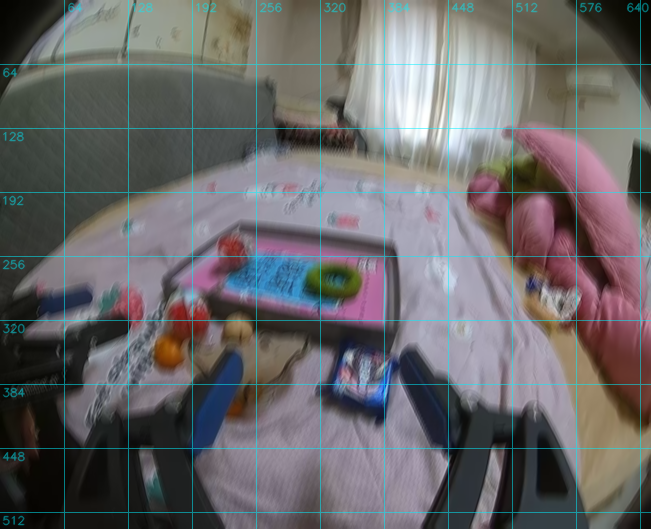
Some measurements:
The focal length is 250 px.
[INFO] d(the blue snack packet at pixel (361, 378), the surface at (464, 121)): 3.043 metres
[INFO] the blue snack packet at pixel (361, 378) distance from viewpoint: 0.212 metres
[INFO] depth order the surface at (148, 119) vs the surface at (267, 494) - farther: the surface at (148, 119)
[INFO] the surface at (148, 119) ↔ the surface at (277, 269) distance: 0.890 metres
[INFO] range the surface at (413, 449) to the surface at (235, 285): 0.297 metres
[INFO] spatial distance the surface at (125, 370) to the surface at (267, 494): 0.198 metres
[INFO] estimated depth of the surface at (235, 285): 0.339 metres
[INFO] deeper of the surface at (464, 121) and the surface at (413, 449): the surface at (464, 121)
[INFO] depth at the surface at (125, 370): 0.199 metres
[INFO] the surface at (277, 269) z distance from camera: 0.382 metres
